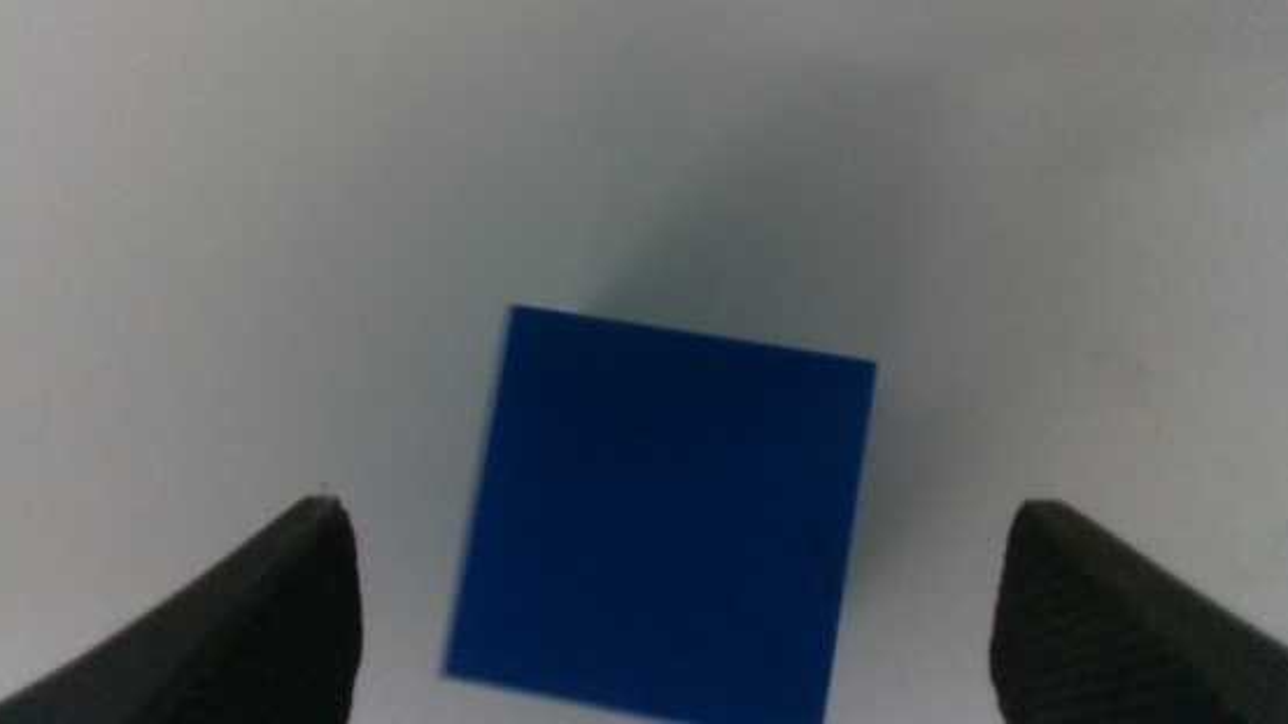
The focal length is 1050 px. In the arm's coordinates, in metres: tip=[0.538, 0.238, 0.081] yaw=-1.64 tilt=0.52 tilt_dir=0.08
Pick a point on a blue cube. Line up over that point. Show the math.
Blue cube: at (664, 524)
Where the gripper would land: (669, 580)
Offset right in the picture ≈ 0.000 m
Offset up in the picture ≈ 0.007 m
Picture right, in the arm's axes = (cos(yaw), sin(yaw)) = (cos(-1.64), sin(-1.64)) = (-0.069, -0.998)
Picture up, in the arm's axes = (-sin(yaw), cos(yaw)) = (0.998, -0.069)
Move = offset right × picture right + offset up × picture up = 0.000 × (-0.069, -0.998) + 0.007 × (0.998, -0.069) = (0.007, 0.000) m
Goal = tip + move = (0.538, 0.238) + (0.007, 0.000) = (0.545, 0.238) m
Length of the move = √(0.007² + 0.000²) = 0.007 m
Lined up already (within 0.02 m)? 0.007 < 0.02, so yes
